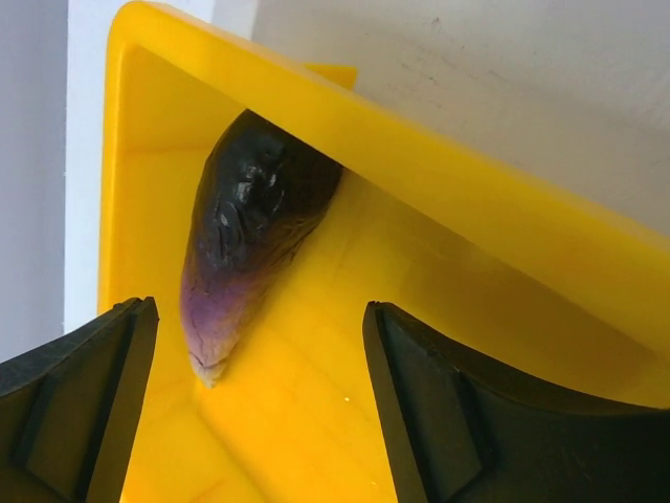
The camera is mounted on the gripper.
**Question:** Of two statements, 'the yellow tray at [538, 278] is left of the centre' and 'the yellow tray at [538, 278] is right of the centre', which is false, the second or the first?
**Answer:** the first

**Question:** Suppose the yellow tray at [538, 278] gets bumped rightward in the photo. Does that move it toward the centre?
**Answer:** no

